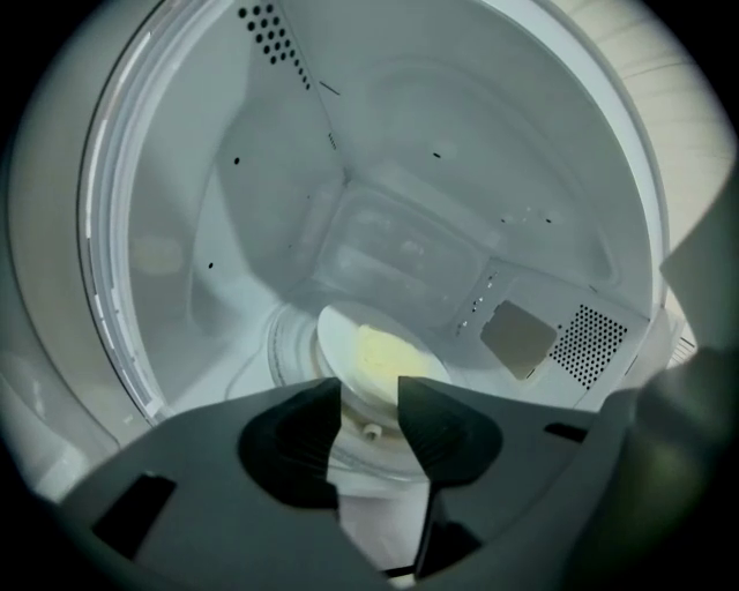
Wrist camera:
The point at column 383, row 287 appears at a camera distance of 0.286m.
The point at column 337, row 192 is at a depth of 0.207m.
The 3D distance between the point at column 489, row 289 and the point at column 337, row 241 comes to 0.256m.
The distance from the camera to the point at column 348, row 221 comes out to 0.242m.
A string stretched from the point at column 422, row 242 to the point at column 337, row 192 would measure 0.142m.
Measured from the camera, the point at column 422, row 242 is 0.257m away.
